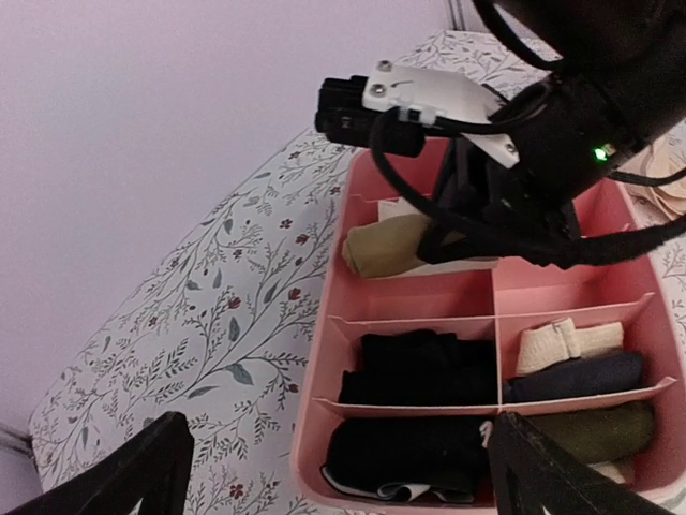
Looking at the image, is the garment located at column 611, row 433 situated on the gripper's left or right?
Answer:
Right.
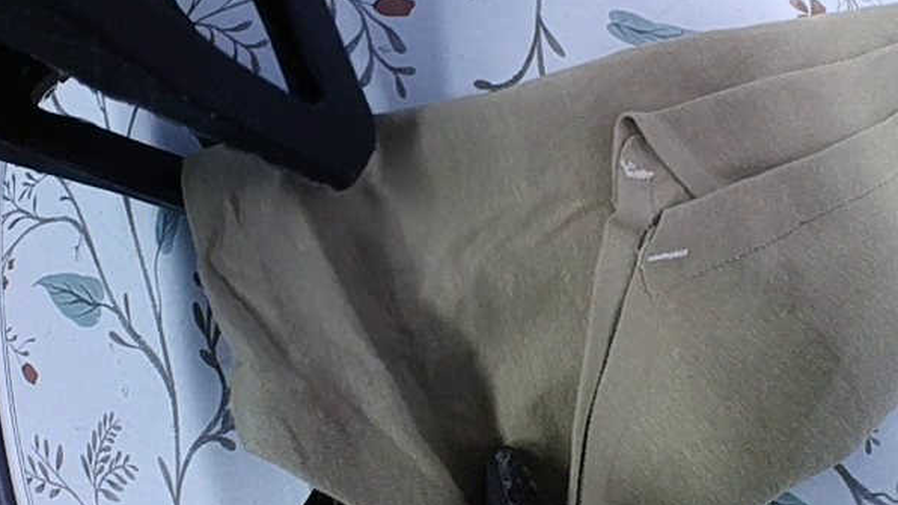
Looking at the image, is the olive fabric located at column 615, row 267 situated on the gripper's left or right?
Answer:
Right.
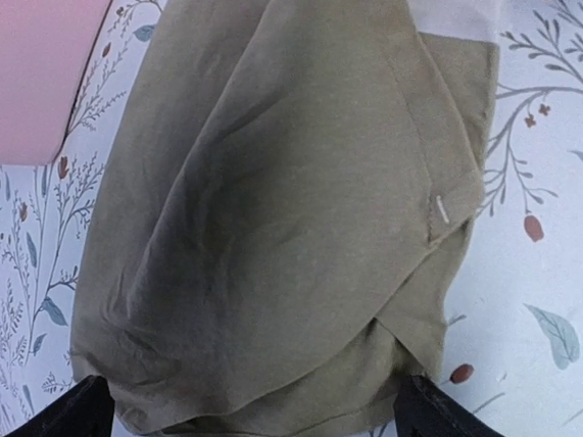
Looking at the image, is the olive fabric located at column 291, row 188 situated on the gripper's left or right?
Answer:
Right.
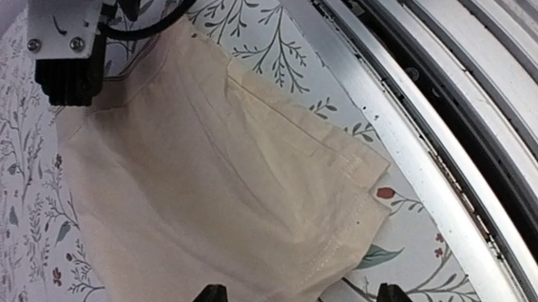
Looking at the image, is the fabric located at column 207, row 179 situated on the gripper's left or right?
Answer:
Left.
